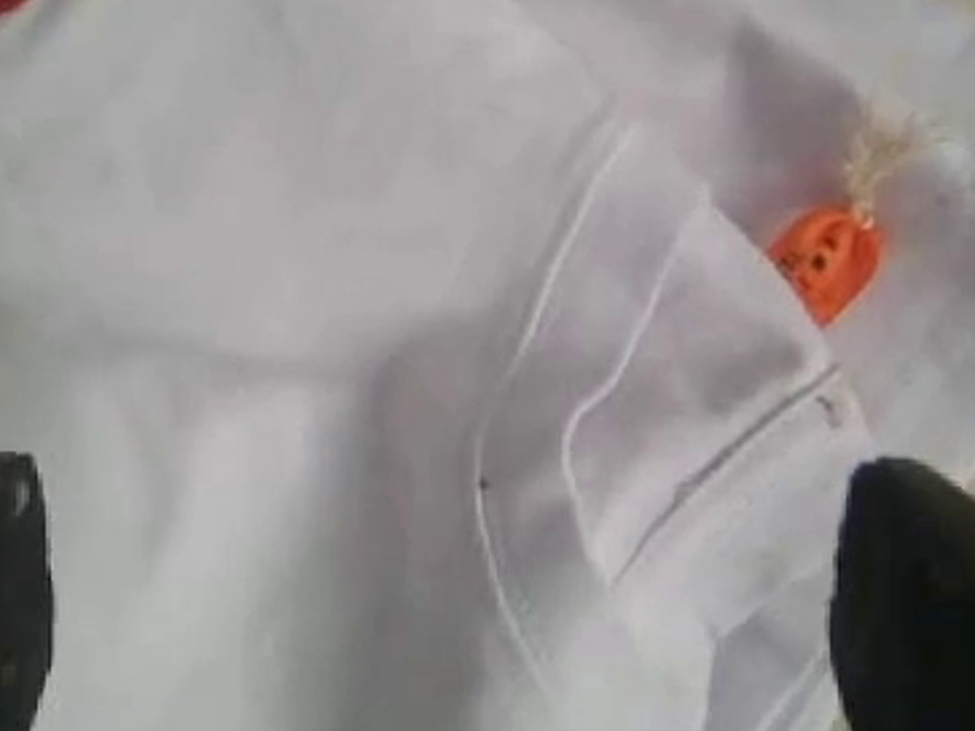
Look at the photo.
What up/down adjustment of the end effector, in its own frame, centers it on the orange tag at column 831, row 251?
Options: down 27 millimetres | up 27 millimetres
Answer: down 27 millimetres
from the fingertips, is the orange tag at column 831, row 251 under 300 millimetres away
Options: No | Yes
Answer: Yes
